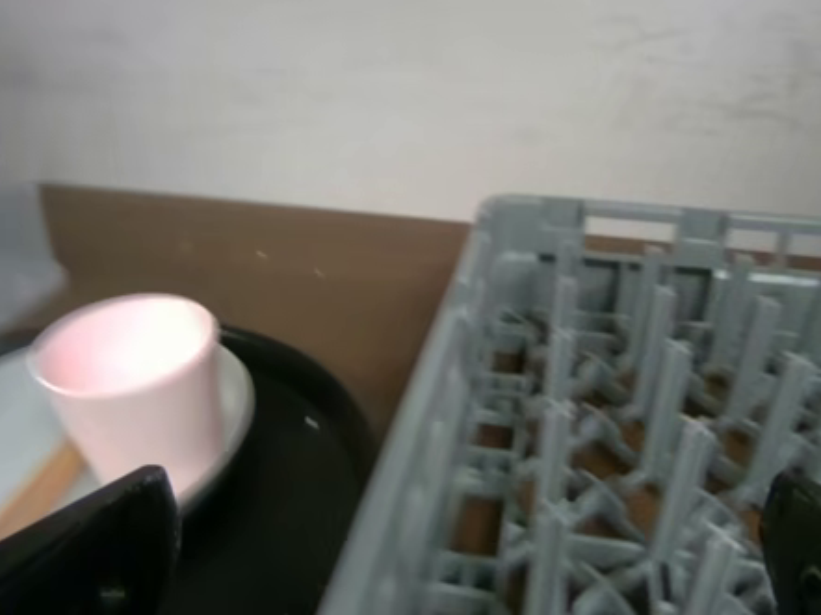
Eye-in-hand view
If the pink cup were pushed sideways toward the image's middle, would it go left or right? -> right
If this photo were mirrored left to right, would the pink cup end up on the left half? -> no
